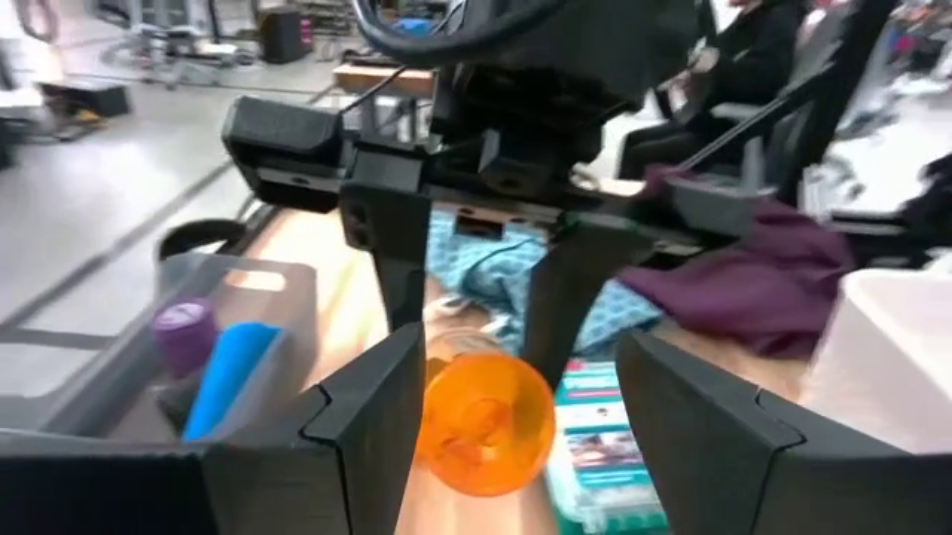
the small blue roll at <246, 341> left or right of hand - left
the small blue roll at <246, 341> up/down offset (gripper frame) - down: 0.110 m
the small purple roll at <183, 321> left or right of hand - left
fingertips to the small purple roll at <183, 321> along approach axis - 0.250 m
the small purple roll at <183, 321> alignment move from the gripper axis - left: 0.248 m, down: 0.113 m
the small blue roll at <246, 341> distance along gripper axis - 0.211 m
